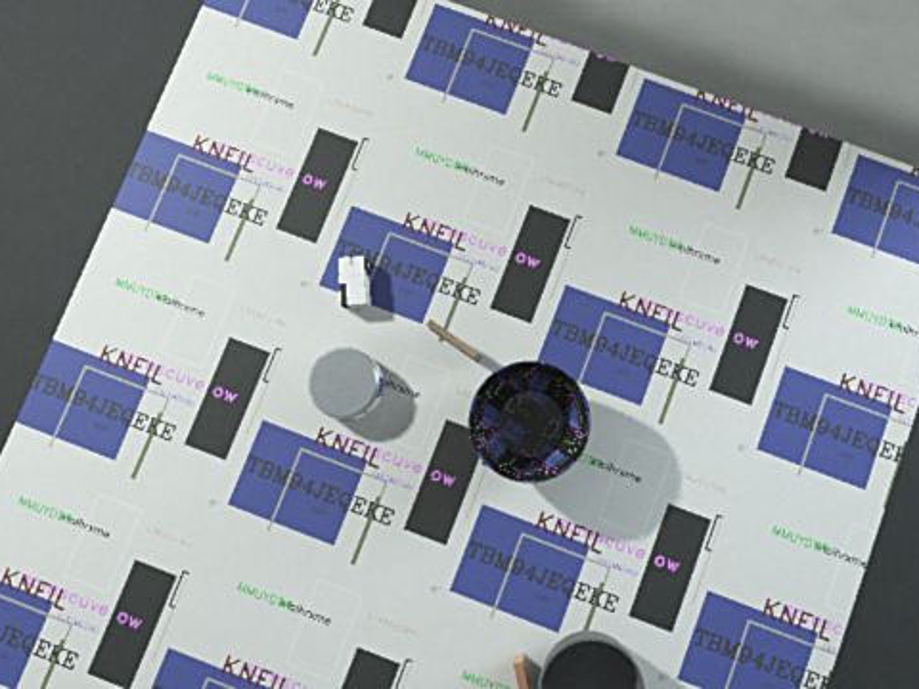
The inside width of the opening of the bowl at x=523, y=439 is 14 cm.
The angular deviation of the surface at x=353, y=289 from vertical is 90 degrees.
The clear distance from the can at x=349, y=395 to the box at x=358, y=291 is 5 cm.
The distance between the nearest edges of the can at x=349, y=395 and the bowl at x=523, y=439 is 12 cm.
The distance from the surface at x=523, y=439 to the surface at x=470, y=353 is 12 cm.
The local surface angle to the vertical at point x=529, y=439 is 90 degrees.
